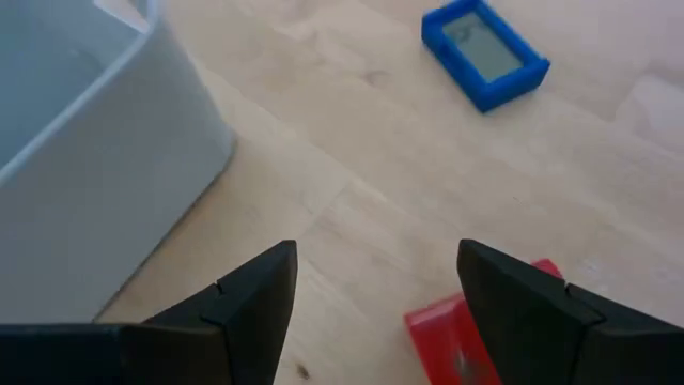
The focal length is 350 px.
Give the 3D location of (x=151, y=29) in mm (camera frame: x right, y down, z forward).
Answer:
(-64, -56, 114)

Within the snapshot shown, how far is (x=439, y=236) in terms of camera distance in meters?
0.152

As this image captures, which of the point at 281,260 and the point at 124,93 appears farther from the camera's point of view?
the point at 124,93

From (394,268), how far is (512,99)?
0.339 ft

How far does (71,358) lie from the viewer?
0.035 m

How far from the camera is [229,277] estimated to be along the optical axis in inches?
3.02

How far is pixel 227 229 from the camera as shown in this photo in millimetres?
170

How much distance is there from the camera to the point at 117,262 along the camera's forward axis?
153mm

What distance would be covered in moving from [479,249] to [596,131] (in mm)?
111

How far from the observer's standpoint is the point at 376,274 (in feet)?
0.493

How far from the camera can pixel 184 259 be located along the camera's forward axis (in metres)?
0.168

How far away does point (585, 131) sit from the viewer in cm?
15.9

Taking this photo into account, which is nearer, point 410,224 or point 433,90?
point 410,224

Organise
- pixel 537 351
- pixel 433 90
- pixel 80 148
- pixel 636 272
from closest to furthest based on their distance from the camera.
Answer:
pixel 537 351 → pixel 80 148 → pixel 636 272 → pixel 433 90

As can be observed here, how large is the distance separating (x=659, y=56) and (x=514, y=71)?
2.91 inches

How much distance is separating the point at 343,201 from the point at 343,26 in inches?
4.55

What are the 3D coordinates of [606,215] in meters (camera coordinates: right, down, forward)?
(0.111, 0.009, 0.144)
